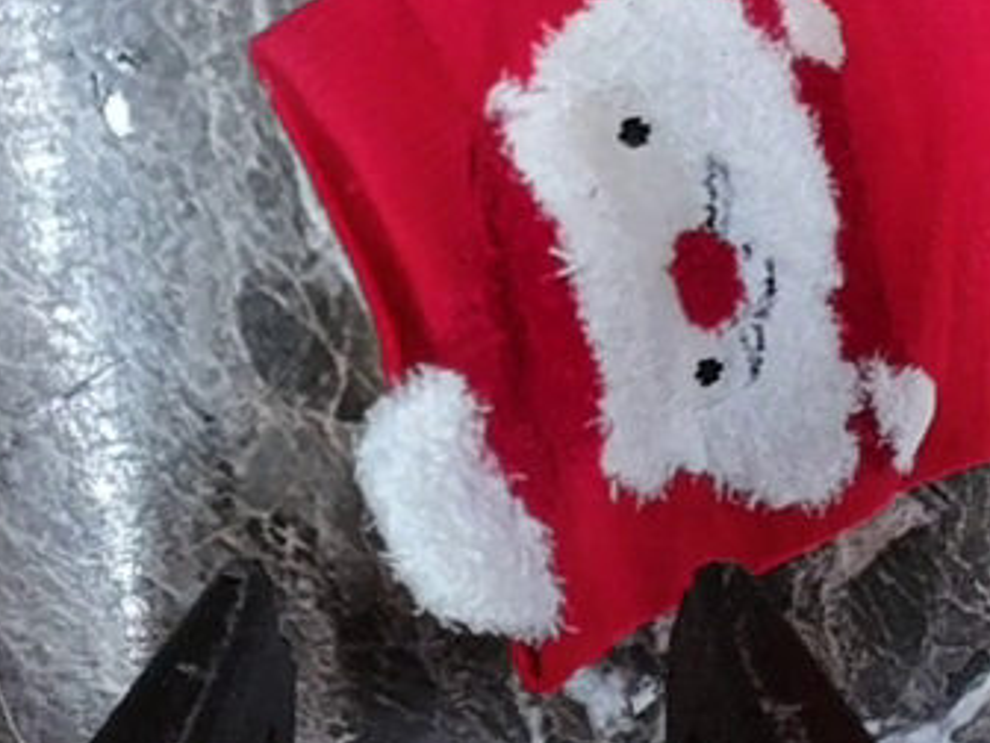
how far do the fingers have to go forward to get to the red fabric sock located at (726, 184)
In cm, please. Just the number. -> 4.5
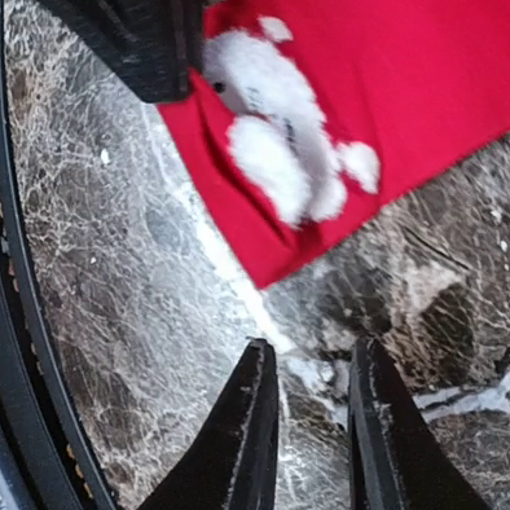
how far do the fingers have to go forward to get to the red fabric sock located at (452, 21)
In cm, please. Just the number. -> 7.5
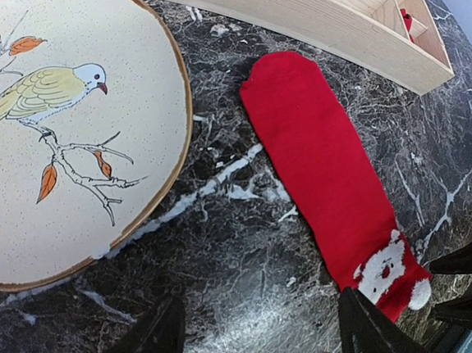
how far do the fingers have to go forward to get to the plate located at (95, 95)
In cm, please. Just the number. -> 8.8
